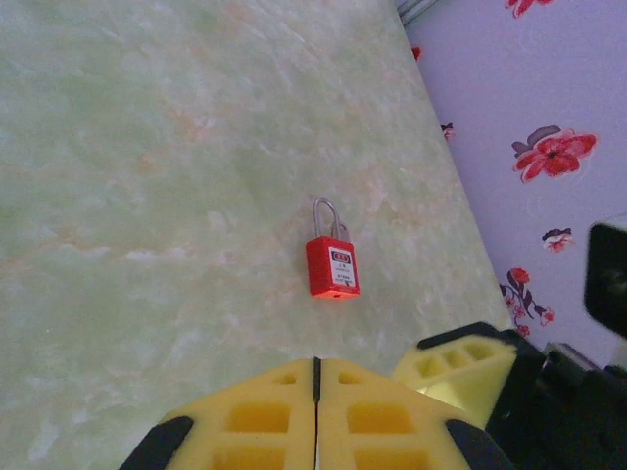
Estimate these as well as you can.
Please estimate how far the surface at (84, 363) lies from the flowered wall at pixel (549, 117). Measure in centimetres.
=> 70.5
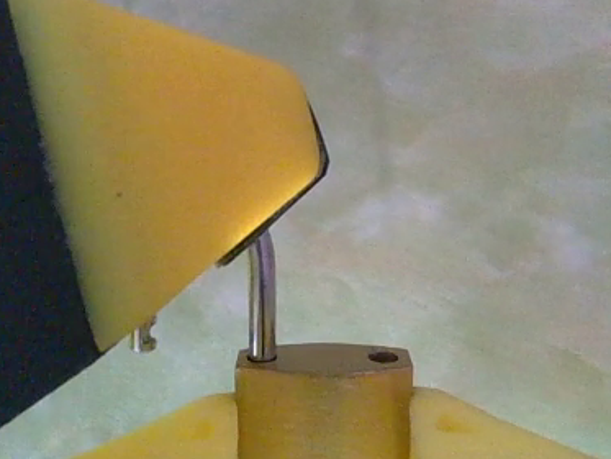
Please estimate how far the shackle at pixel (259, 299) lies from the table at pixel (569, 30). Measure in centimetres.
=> 7.7
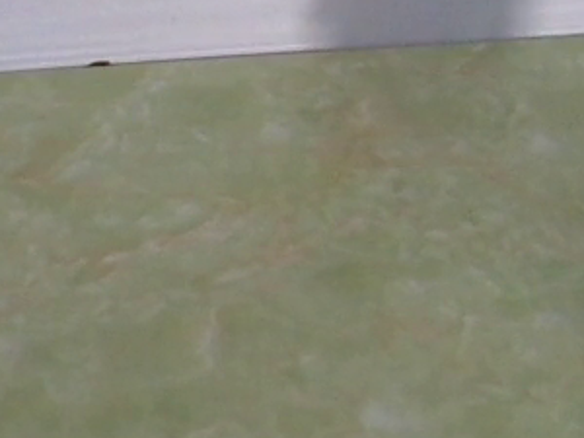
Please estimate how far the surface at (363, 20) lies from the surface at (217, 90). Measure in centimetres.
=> 12.5
